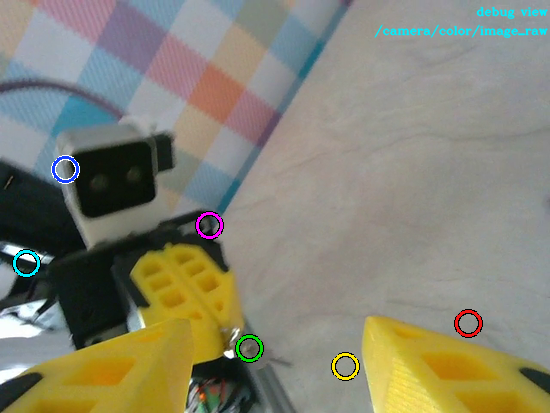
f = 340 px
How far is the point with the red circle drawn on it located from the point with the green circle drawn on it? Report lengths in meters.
0.227m
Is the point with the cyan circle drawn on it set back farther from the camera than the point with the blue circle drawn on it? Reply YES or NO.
YES
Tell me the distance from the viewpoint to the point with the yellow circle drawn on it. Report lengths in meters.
0.361m
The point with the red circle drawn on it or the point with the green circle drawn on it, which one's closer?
the point with the green circle drawn on it
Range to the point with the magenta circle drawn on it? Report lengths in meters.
0.219m
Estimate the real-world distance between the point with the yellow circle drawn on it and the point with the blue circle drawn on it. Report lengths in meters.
0.330m
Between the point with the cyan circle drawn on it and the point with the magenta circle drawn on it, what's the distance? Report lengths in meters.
0.133m
